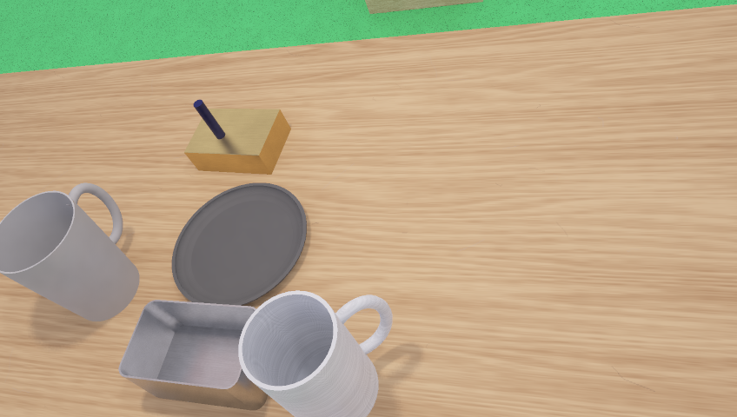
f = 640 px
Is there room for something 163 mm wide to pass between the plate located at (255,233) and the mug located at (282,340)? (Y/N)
N
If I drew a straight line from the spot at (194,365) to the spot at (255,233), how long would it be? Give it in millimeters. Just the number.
144
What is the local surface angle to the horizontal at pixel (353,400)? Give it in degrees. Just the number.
90
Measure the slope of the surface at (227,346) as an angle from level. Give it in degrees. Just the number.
0
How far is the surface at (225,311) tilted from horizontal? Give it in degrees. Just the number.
90
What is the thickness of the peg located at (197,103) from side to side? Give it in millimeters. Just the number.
11
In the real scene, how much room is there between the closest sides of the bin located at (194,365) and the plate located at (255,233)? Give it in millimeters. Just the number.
14
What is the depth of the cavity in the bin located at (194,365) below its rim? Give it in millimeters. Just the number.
52
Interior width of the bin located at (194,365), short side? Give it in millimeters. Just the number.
69
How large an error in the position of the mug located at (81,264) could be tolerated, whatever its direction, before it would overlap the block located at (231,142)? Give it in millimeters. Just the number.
92
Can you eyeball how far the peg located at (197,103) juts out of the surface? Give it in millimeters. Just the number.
52
